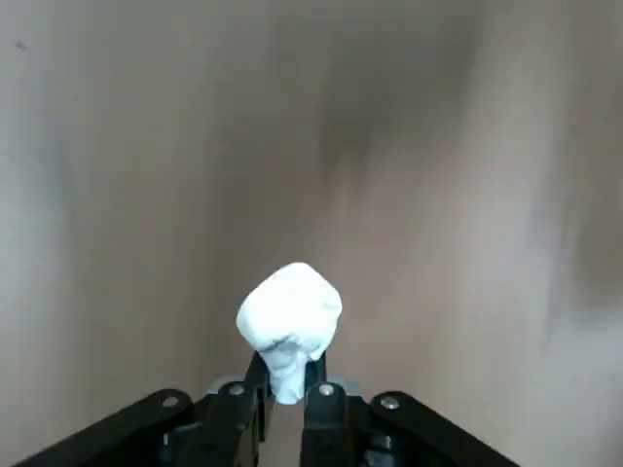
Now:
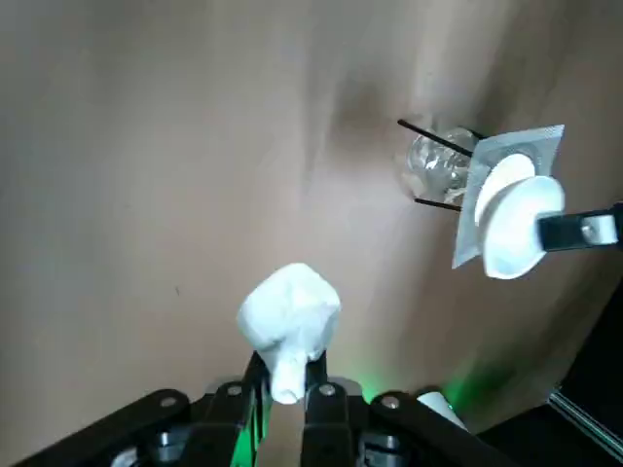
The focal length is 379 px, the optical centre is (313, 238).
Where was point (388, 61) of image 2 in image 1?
out of view
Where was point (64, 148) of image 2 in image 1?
[344, 339]
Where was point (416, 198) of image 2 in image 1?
out of view
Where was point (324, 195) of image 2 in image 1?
[562, 352]
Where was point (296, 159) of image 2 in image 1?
[538, 322]
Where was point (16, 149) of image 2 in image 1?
hidden
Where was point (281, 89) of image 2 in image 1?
[531, 261]
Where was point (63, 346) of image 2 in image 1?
out of view
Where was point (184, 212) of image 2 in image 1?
[431, 383]
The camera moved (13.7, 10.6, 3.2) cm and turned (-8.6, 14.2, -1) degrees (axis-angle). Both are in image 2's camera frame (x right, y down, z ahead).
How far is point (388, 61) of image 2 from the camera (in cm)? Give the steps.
Match in image 1: out of view, so can't triangulate
Depth by eye ≈ 38.3 cm
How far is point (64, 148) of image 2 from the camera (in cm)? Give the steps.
Match in image 1: (344, 339)
Lens distortion: small
Without the rotation = (344, 339) rotated by (8.6, -14.2, 1) degrees = (248, 280)
Shift in x = 248 - 64 = 184 px
Pixels from centre = 248 - 313 = -65 px
Depth = (focal length * move right - pixels from centre * move ahead) / shift = (379 * 13.7 - (-65) * 3.2) / 184 = (5192.3 - (-208)) / 184 = 5400.3 / 184 = 29.3 cm
